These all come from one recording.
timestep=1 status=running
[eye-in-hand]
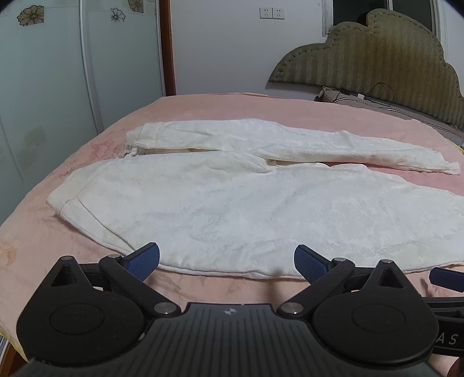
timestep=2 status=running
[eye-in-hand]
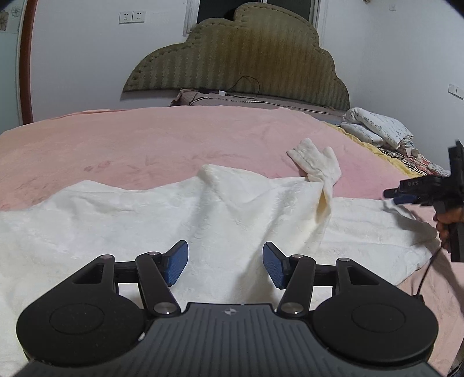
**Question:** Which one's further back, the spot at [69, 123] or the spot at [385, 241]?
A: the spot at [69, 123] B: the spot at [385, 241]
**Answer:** A

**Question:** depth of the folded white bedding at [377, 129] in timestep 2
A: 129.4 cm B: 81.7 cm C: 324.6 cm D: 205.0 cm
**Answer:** B

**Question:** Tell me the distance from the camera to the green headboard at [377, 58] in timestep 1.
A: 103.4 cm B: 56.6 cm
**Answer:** A

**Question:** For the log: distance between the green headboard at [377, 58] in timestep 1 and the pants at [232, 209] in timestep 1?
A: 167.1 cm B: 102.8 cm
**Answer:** A

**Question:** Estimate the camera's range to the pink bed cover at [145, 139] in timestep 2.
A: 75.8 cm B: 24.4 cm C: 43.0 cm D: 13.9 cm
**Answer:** C

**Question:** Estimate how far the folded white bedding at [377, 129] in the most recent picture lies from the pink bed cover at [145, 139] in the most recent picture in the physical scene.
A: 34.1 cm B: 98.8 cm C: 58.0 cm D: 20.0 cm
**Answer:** B

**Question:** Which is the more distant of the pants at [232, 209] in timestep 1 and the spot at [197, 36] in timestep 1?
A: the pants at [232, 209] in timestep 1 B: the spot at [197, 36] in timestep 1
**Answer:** B

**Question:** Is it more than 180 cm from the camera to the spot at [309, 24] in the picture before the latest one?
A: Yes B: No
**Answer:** B

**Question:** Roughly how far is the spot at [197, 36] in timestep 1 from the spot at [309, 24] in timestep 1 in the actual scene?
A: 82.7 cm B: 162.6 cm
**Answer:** A

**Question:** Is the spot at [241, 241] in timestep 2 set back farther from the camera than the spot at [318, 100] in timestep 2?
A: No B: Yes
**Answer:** A

